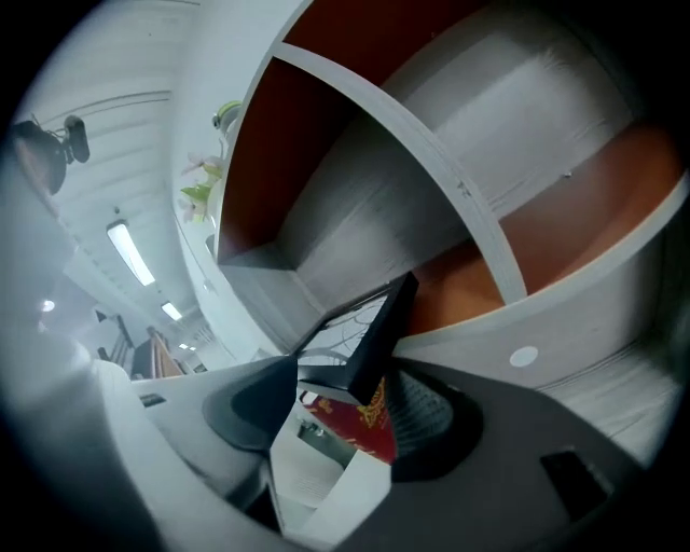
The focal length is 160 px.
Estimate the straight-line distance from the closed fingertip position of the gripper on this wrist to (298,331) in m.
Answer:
0.214

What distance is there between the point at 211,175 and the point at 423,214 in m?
0.350

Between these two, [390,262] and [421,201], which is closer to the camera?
[421,201]

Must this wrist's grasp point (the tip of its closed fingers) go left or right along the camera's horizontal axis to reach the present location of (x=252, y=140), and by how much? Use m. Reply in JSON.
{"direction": "left", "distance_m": 0.079}

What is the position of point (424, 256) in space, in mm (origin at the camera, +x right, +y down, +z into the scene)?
(100, -23, 196)

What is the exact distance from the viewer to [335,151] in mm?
191

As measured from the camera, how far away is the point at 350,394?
0.075 meters

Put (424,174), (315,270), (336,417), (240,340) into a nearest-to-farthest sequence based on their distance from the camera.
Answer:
(424,174) < (336,417) < (315,270) < (240,340)

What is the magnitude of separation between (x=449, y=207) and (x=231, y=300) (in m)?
1.037

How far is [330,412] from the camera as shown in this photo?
200 millimetres

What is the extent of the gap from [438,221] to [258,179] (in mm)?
216

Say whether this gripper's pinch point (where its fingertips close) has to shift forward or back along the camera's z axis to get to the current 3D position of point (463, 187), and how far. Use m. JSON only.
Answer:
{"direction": "back", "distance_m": 0.056}

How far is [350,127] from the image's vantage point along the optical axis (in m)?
0.167

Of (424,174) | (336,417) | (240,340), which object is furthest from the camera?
(240,340)

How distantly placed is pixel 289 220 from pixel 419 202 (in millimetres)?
229

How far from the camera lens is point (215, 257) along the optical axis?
0.776ft

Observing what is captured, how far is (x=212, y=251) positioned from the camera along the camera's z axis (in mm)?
248

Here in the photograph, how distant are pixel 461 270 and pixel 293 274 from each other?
0.307 m

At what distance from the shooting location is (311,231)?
27.6cm

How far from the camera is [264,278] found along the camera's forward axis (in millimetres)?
296

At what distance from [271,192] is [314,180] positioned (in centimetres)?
6.9

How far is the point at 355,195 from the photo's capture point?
0.683 ft

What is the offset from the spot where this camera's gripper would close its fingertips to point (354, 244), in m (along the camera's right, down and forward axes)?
(0.019, -0.098, 0.137)

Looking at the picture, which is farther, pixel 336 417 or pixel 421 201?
pixel 336 417

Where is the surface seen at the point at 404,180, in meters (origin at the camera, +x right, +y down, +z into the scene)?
(0.068, -0.108, 0.168)

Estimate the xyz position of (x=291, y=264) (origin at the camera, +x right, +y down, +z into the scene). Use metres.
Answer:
(-0.119, -0.020, 0.342)

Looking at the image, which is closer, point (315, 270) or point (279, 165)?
point (279, 165)
